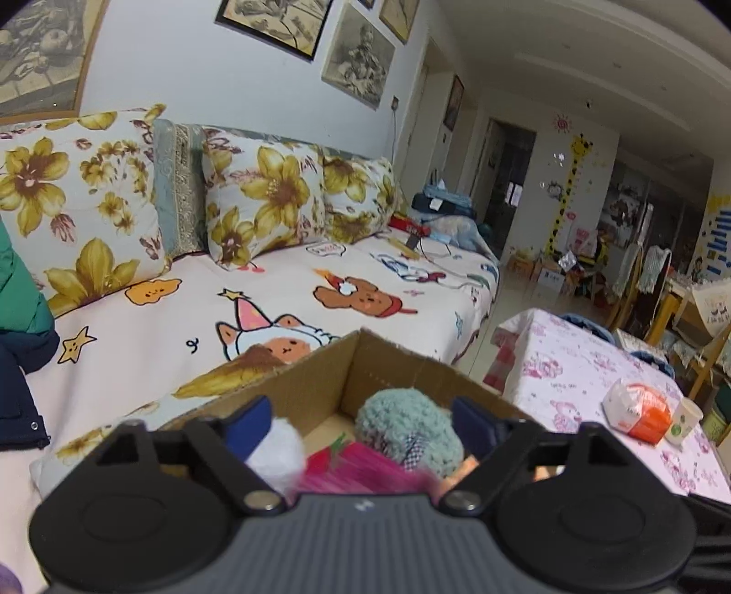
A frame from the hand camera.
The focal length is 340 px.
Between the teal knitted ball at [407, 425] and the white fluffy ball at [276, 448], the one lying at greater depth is the teal knitted ball.
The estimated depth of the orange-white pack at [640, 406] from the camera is 391mm.
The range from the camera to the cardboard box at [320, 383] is 270mm.
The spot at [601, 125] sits 2621mm from the camera.
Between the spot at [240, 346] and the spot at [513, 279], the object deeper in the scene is the spot at [513, 279].
